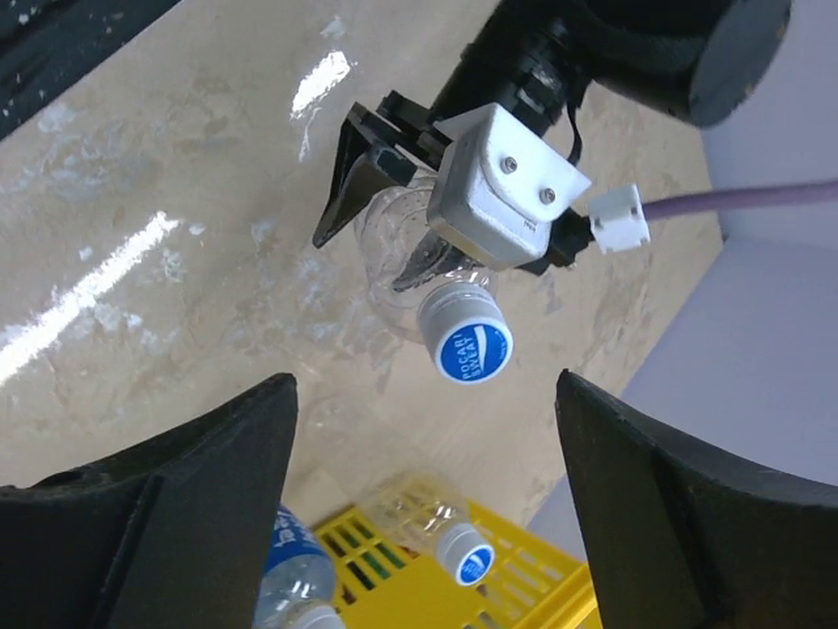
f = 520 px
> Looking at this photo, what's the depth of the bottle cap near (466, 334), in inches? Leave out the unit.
7.2
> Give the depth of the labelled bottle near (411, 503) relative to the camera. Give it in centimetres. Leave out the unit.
36.1
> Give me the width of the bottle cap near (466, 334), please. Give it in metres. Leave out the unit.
0.030
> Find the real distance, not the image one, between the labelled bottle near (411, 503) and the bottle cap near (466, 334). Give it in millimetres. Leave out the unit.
218
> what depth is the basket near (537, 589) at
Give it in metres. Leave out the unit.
0.380
